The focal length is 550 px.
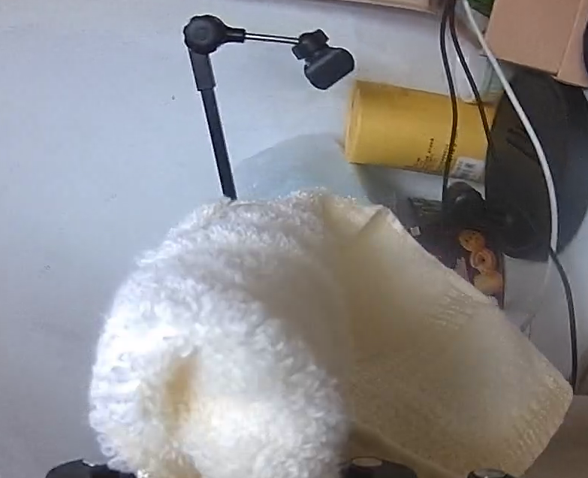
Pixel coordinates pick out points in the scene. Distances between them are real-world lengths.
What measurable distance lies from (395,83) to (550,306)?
284 millimetres

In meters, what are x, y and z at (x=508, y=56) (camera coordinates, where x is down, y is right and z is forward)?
(-0.129, 0.151, 0.358)

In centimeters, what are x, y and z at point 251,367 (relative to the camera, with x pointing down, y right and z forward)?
(2.2, -0.7, 9.5)

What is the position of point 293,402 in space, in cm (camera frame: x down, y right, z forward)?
(2.8, 0.0, 9.4)

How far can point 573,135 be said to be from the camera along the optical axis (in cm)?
36.3

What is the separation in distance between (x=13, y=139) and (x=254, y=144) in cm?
29.8

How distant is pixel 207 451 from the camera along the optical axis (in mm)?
93

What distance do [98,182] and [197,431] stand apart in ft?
2.041

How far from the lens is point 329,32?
54.3cm

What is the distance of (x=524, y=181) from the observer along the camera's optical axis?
42.5 cm

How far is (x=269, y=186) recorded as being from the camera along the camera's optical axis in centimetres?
48.3

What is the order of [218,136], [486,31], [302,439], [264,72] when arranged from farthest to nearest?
1. [264,72]
2. [218,136]
3. [486,31]
4. [302,439]

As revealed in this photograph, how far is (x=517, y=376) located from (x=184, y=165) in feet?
1.823

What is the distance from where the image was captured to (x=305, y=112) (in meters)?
0.593

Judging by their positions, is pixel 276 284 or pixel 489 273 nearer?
pixel 276 284

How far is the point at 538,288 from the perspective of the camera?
437mm

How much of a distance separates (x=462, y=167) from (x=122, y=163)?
38.7 cm

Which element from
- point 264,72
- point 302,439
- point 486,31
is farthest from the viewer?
point 264,72

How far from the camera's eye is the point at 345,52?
38.8 centimetres

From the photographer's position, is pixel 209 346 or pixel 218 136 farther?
pixel 218 136

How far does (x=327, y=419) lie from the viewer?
3.75 inches

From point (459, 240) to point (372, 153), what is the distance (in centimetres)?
11.5

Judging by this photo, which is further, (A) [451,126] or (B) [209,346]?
(A) [451,126]
